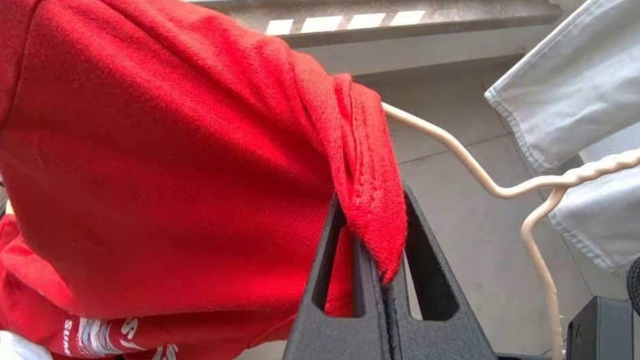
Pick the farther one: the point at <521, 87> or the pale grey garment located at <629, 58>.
The point at <521, 87>
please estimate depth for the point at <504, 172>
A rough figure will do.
52 in
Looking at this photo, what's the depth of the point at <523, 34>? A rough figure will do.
51 in
